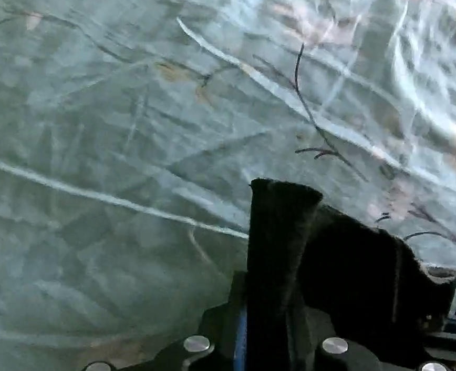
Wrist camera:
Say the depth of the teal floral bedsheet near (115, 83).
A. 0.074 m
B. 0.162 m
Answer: B
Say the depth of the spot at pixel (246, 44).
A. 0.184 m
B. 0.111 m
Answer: A
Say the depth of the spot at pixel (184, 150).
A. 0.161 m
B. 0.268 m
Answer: A
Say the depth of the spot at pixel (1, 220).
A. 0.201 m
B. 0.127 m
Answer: B
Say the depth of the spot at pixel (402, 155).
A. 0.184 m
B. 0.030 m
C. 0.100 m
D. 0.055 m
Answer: A
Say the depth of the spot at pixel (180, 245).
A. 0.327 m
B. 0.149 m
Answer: B
